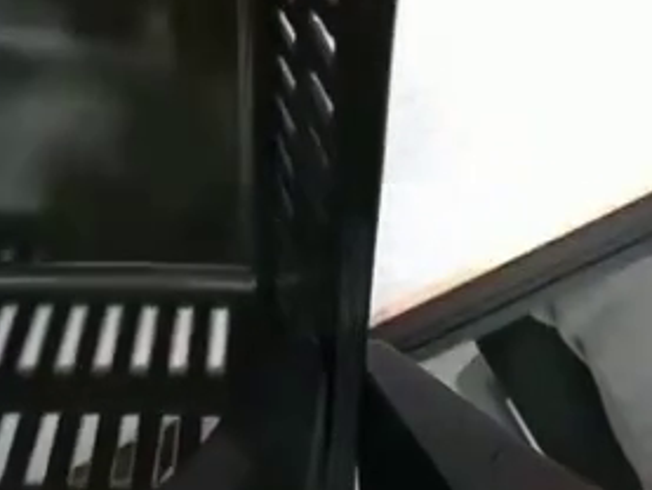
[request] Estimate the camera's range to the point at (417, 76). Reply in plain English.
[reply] Looking through the camera, the point at (417, 76) is about 16.6 cm away.
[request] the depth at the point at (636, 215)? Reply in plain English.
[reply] From the lens, the point at (636, 215) is about 20.6 cm away.
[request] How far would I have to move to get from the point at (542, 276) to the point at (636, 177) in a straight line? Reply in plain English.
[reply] The actual distance between the point at (542, 276) and the point at (636, 177) is close to 3.5 cm.
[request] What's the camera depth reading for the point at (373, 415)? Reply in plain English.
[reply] The depth of the point at (373, 415) is 8.6 cm.
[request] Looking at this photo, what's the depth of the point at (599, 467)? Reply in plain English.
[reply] The camera is separated from the point at (599, 467) by 60.4 cm.
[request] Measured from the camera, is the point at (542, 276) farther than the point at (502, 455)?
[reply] Yes
